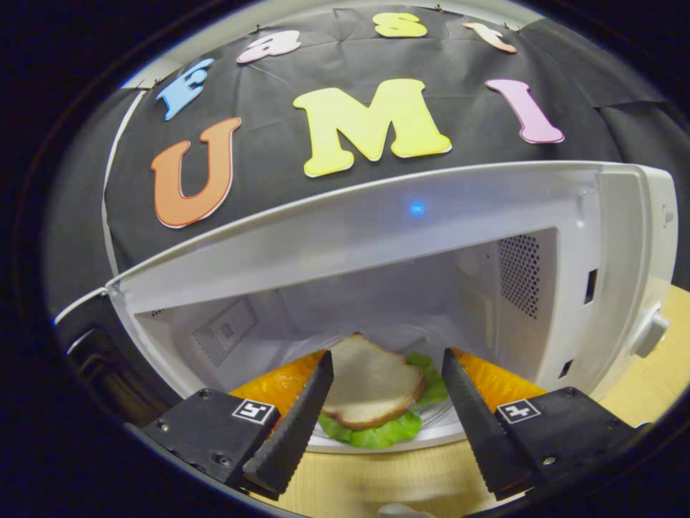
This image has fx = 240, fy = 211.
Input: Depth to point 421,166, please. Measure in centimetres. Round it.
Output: 47 centimetres, roughly.
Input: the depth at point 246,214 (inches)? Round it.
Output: About 19 inches from the camera.
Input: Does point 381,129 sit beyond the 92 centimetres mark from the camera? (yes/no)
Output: no
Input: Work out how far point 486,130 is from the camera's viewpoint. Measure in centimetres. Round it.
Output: Close to 42 centimetres.
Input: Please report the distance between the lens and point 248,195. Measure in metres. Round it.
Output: I'd say 0.47 metres.
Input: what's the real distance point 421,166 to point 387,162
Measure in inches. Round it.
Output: 3 inches or so.
